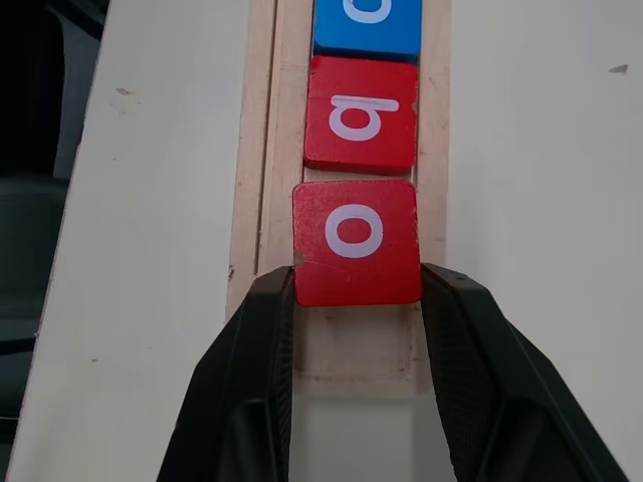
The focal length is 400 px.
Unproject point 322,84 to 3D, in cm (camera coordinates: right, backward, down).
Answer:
(0.1, -10.6, -4.2)

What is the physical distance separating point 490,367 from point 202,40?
0.419 ft

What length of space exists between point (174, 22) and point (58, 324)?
106 millimetres

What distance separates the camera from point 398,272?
0.306 ft

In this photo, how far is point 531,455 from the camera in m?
0.06

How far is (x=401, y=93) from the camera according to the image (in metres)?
0.11

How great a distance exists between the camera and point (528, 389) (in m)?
0.06

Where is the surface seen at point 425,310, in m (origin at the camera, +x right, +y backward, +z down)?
(0.026, -0.096, 0.017)

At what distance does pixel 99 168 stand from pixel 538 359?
0.438ft

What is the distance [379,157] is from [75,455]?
125 millimetres

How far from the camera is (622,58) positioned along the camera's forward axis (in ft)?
0.43

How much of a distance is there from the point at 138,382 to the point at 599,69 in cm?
18.0

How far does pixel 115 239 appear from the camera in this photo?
12.7 centimetres

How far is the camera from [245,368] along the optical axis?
0.06m

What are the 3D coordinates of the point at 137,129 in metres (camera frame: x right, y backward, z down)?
(-0.059, -0.131, -0.037)

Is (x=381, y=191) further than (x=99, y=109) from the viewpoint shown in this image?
No

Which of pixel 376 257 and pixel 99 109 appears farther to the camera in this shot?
pixel 99 109

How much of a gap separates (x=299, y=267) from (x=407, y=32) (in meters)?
0.07

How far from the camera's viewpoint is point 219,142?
0.12m

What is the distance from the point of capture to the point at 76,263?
12.6cm
